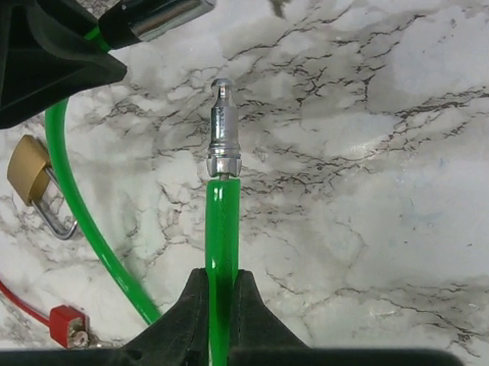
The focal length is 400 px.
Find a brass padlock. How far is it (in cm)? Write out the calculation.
Pixel: (31, 173)
Endpoints: (18, 144), (57, 238)
Span in pixels = sqrt((57 - 18)^2 + (238 - 144)^2) = 102 px
Actual span ≈ 10.1 cm
Distance from the camera = focal length * actual span / span in pixels = 400 * 10.1 / 102 = 39.6 cm
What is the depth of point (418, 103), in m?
0.214
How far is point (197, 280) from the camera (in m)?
0.130
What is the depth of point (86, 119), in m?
0.360
